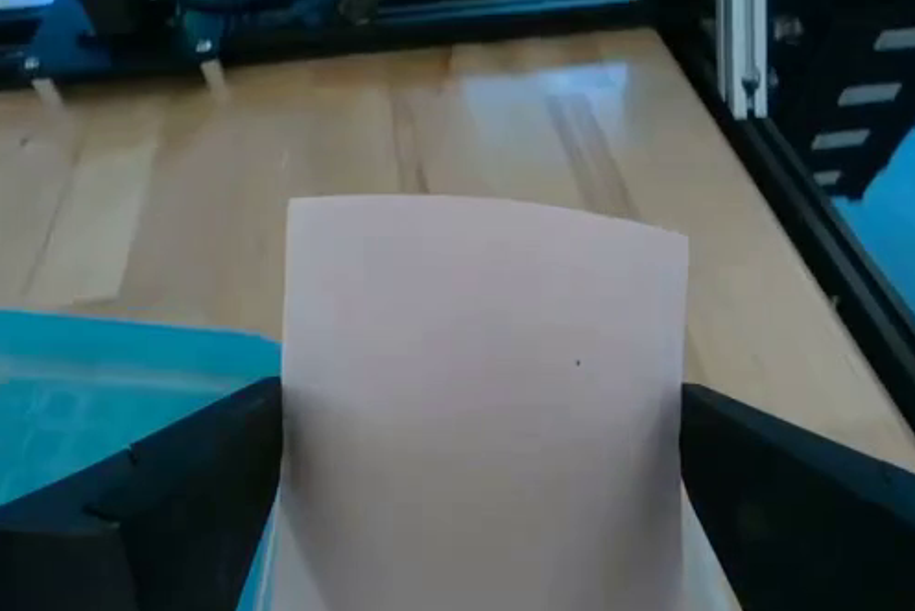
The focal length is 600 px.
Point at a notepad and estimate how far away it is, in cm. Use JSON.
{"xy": [478, 514], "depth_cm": 9.0}
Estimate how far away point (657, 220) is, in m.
0.300
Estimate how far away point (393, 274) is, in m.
0.093
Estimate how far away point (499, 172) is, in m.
0.326
